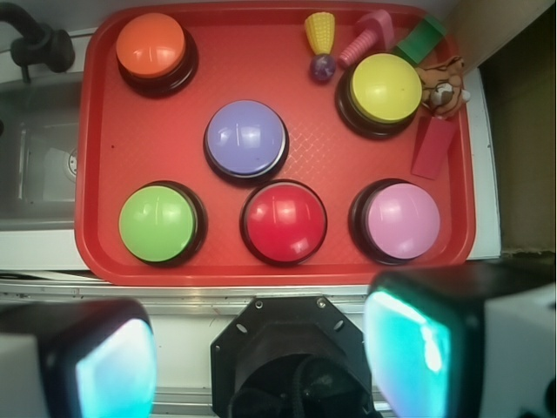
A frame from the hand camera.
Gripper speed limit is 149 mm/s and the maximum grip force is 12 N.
### is the yellow cone @ (319,30) further away than 50 cm from cam
nope

### If I'm looking through this camera, how far away is the tray @ (97,131)? Measure in cm. Digits only.
30.3

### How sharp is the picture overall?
Fairly clear, slightly soft

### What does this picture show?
A gripper is positioned over a tray that holds several colourful round push buttons and a few small toys next to a sink.

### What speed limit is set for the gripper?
The gripper speed limit is 149 mm/s.

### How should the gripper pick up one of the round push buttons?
Grip it by the sides of its dark base and avoid pressing down on the domed top.

